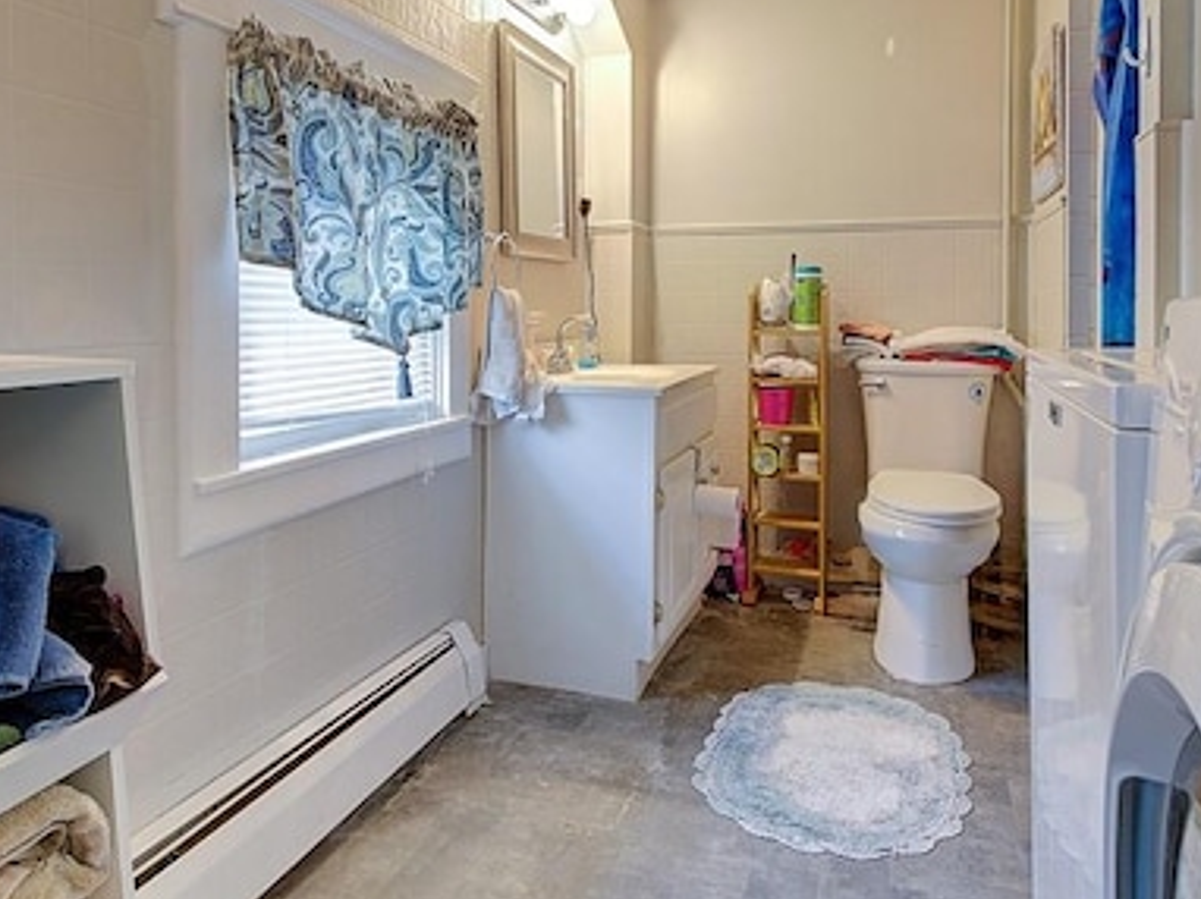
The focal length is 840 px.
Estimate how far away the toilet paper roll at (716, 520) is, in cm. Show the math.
Edge pixels: (719, 484), (719, 550)
Actual span ≈ 21.2 cm
Span in pixels = 550 − 484 = 66 px
Distance = focal length × actual span ÷ span in pixels = 840 × 21.2 ÷ 66 = 269.8 cm
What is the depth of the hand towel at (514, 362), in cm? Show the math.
Edge pixels: (514, 289), (498, 419)
Actual span ≈ 36.4 cm
Span in pixels = √((514 − 498)² + (419 − 289)²) = 131 px
Distance = focal length × actual span ÷ span in pixels = 840 × 36.4 ÷ 131 = 233.4 cm
